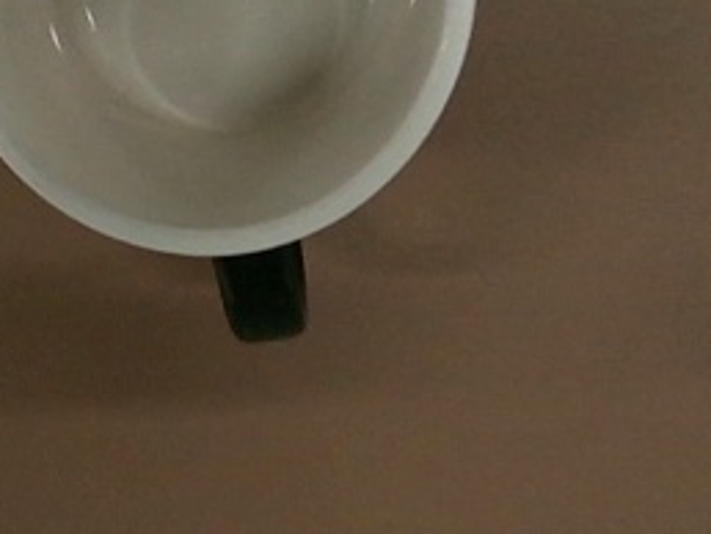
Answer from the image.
I need to know: is the spot at pixel [202, 97] nearer the camera than the spot at pixel [97, 207] is?
No.

How far back from the lens is the spot at pixel [450, 166]? No need to be exact.
Around 0.29m.

camera to the spot at pixel [530, 240] distance pls
No need to be exact.
Around 0.30m.

In three-dimensional space, how far apart are the spot at pixel [450, 166] and the spot at pixel [530, 240]? No need to be exact.
Around 0.03m.

Estimate how far from the lens the spot at pixel [533, 243] is. No need to be exact.
Around 0.30m.

Can you tell how far the spot at pixel [235, 78] is from the camera? No need to be exact.
Around 0.28m.

